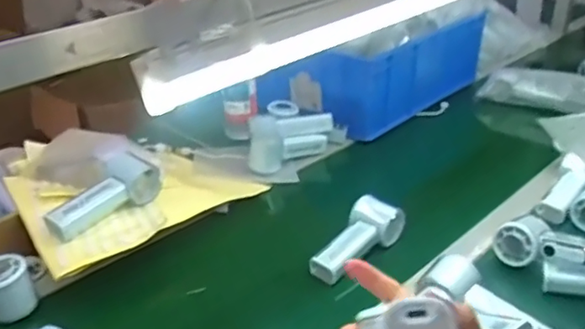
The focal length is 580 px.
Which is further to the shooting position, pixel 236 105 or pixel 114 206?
pixel 236 105

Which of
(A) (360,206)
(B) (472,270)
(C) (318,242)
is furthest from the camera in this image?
(C) (318,242)

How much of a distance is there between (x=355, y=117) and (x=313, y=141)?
11.7 cm

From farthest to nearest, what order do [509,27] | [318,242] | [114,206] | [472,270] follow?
[509,27] → [318,242] → [114,206] → [472,270]

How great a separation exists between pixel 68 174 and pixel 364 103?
542mm

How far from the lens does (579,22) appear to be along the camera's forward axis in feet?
5.838

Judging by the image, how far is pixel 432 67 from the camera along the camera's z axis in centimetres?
121.4

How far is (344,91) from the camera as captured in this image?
3.664 feet

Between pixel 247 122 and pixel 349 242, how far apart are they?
0.378 meters

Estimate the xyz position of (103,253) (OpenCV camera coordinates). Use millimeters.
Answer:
(-224, 106, 684)

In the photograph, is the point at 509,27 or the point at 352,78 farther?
the point at 509,27

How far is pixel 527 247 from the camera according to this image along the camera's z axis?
73.3cm

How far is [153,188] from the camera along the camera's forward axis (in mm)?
796

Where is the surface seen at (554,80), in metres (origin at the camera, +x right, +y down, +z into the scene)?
(0.549, -0.175, 1.208)

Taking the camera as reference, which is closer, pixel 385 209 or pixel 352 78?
pixel 385 209

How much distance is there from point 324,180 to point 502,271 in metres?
0.381

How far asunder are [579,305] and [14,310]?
0.671 metres

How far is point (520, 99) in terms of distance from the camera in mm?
1282

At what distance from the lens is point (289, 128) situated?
1.056 metres

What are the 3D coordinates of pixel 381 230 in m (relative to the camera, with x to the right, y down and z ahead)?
(0.121, 0.090, 0.789)

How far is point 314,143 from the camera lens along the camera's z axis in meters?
1.061

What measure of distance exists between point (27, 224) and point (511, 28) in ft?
4.522

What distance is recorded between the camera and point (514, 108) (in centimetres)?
130.8
